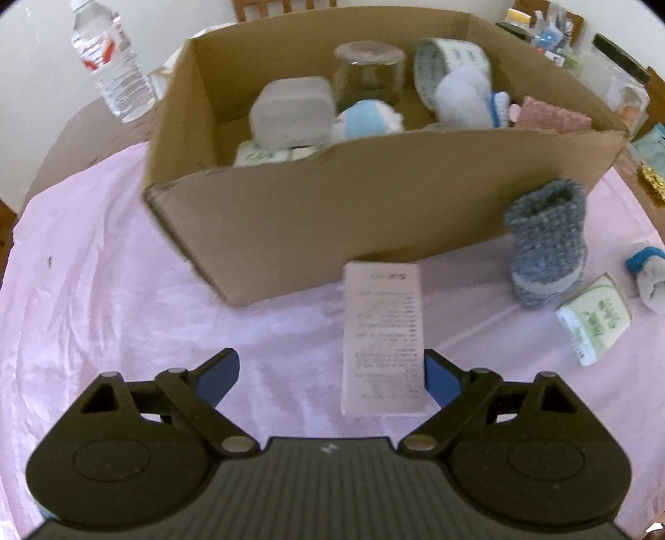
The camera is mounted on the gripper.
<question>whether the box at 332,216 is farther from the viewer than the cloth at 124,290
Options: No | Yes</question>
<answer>No</answer>
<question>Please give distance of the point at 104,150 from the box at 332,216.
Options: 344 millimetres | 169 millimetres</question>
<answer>344 millimetres</answer>
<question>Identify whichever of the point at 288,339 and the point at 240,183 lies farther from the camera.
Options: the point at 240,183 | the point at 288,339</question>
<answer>the point at 288,339</answer>
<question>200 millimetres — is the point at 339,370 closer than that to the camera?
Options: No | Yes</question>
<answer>Yes</answer>
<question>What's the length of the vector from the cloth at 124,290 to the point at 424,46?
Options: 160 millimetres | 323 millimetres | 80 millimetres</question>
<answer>323 millimetres</answer>
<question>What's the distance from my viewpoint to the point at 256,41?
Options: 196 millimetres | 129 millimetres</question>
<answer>196 millimetres</answer>
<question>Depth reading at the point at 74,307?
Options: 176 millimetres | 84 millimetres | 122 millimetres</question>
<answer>176 millimetres</answer>
